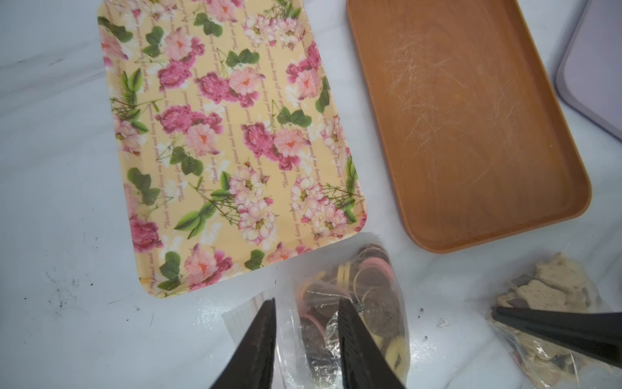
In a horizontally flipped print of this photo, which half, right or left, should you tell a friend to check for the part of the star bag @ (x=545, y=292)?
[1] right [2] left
2

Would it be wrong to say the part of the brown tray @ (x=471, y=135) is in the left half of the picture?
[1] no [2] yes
2

